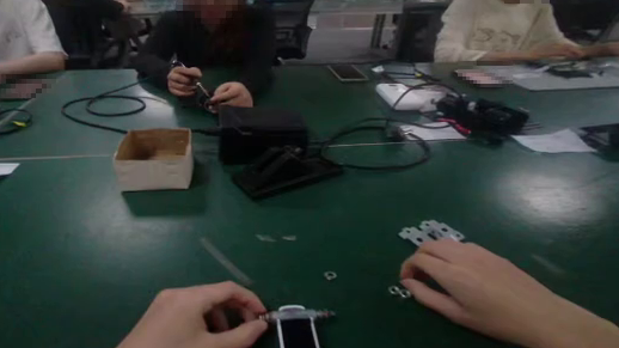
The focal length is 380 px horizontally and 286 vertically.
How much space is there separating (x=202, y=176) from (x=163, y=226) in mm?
132

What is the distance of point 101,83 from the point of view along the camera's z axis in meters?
0.897

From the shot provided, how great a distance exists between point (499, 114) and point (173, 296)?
737 millimetres

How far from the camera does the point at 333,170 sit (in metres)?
0.575

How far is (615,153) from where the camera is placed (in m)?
0.717

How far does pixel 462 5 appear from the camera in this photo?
1.282 meters

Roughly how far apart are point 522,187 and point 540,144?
188 mm

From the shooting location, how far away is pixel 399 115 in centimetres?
80.6

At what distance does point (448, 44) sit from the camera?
1.329 meters

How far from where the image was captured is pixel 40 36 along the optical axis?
0.996 meters

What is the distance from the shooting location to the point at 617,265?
0.458m

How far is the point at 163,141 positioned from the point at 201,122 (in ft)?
0.694

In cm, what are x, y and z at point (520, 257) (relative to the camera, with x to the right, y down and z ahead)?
(22.1, 11.6, 45.9)

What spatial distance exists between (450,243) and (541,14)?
1500mm

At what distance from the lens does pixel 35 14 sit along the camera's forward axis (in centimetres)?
97.5

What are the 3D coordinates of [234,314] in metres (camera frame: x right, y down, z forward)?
(-0.067, 0.158, 0.339)

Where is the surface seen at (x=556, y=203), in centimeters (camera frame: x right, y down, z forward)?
(32.3, 4.8, 56.8)

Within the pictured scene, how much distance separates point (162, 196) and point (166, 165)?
0.062m
